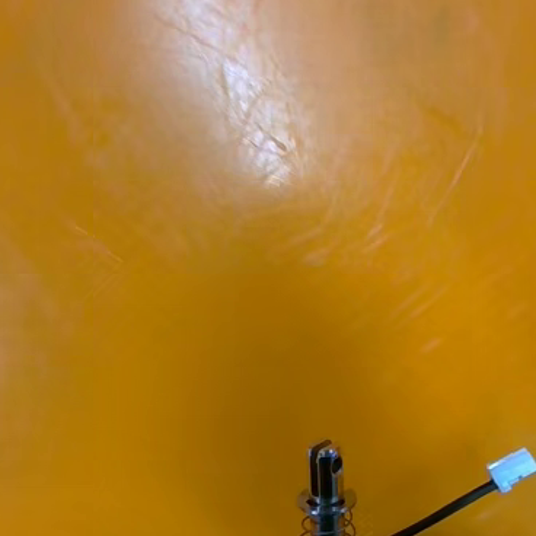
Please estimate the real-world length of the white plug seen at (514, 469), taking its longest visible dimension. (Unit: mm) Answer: 10 mm.
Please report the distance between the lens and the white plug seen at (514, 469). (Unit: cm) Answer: 13.1 cm.
